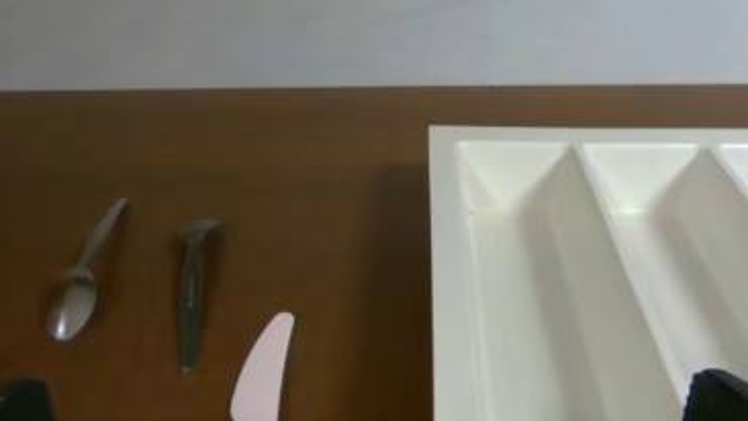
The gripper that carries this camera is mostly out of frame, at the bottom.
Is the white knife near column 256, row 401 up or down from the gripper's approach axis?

down

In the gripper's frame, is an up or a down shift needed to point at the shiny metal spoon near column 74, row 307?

down

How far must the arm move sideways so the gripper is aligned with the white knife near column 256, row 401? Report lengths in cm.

left by 5.4 cm

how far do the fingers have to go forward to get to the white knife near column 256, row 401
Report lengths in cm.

approximately 15.7 cm

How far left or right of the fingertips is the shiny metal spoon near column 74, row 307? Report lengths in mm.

left by 161 mm

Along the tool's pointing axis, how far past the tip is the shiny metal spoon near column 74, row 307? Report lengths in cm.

approximately 21.6 cm

